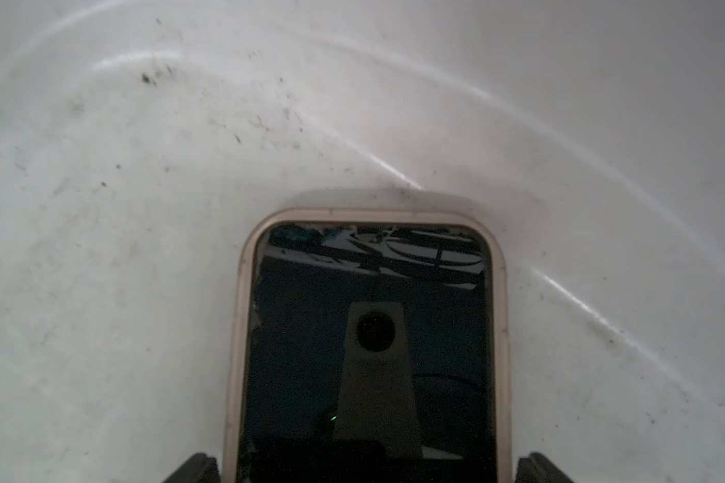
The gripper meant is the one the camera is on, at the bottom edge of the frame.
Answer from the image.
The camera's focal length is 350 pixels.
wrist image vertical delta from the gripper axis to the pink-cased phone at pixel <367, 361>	Up 1 in.
